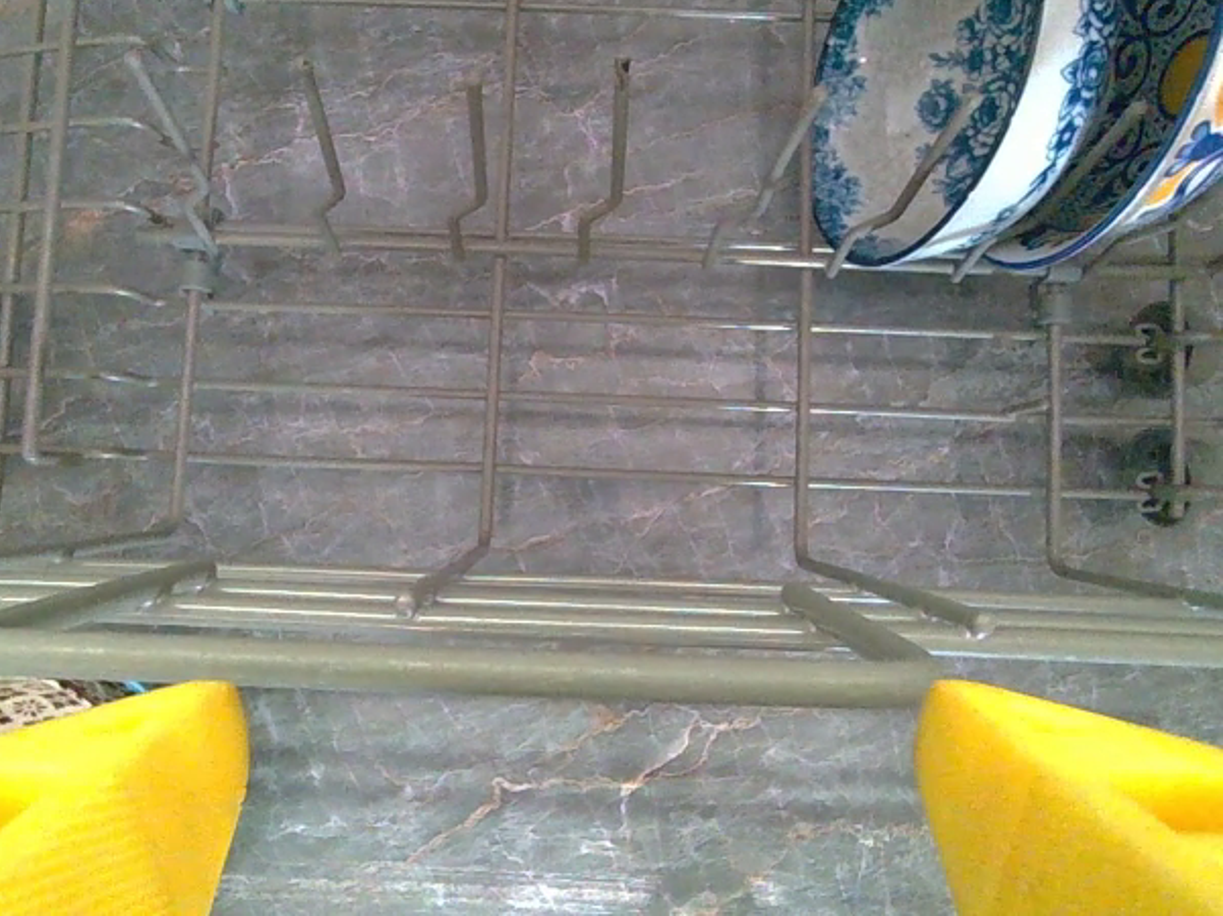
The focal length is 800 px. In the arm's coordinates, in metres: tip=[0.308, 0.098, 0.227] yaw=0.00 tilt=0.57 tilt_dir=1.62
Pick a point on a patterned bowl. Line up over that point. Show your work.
Patterned bowl: pixel (994, 25)
Spot straight below the gripper: (586, 693)
Error right in the picture ≈ 0.131 m
Error up in the picture ≈ 0.184 m
Picture right, in the arm's axes = (cos(yaw), sin(yaw)) = (cos(0.00), sin(0.00)) = (1.000, 0.000)
Picture up, in the arm's axes = (-sin(yaw), cos(yaw)) = (0.000, 1.000)
Move = error right × picture right + error up × picture up = 0.131 × (1.000, 0.000) + 0.184 × (0.000, 1.000) = (0.131, 0.184) m
Goal = tip + move = (0.308, 0.098) + (0.131, 0.184) = (0.439, 0.282) m
Distance to move = √(0.131² + 0.184²) = 0.226 m
Lined up to begin with (within 0.02 m)? 0.226 ≥ 0.02, so no
